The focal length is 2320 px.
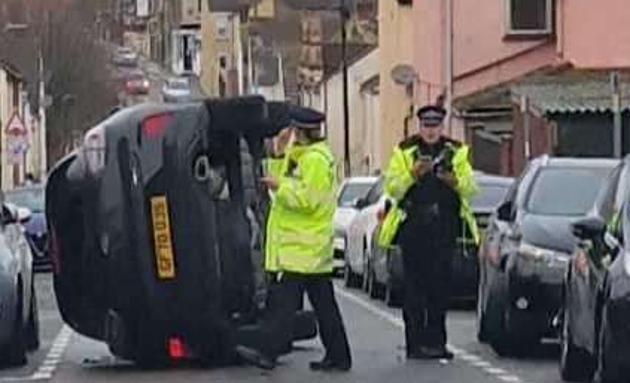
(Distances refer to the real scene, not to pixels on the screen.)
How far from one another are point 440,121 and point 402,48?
43978mm

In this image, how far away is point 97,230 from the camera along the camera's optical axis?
1646 cm

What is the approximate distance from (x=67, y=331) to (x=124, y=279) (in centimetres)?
637

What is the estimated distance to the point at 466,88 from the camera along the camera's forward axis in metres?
53.4

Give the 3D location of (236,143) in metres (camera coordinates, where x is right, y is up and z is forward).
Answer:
(-0.57, 0.34, 16.74)

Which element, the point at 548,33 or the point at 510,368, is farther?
the point at 548,33

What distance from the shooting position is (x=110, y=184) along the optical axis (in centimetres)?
1630

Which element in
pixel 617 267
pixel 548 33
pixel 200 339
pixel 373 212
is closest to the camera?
pixel 617 267

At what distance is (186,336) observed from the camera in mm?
16402

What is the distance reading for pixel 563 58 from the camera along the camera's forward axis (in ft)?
163

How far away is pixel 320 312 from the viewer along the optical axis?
642 inches

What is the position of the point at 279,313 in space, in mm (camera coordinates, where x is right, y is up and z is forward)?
(-253, -863, 16409)

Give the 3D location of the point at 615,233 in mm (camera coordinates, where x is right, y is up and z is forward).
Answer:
(1866, -259, 14490)

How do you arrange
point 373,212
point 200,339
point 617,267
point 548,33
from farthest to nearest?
point 548,33 > point 373,212 > point 200,339 > point 617,267

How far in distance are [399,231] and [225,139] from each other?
1.54 metres

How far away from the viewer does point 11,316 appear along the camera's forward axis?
17.4 m

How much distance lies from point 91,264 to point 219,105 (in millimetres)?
1480

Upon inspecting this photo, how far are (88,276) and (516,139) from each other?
30950 mm

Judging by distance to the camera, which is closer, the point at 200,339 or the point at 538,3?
the point at 200,339

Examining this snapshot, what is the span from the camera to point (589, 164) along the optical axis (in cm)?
2066

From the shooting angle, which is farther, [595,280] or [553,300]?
[553,300]

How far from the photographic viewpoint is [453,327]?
22784 mm

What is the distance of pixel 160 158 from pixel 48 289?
692 inches
